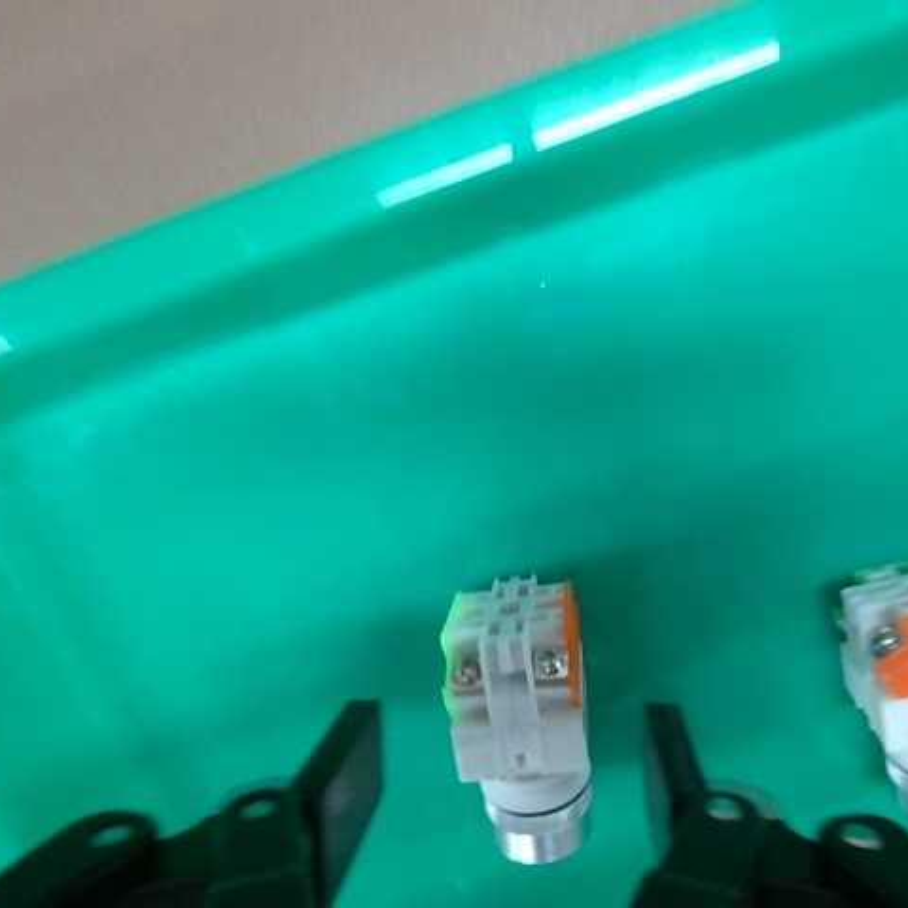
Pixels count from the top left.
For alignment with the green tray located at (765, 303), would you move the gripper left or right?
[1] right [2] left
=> 1
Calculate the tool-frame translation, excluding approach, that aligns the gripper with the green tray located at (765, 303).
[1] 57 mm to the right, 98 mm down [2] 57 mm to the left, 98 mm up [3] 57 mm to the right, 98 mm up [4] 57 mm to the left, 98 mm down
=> 3
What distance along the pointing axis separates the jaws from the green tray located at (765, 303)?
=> 10 mm
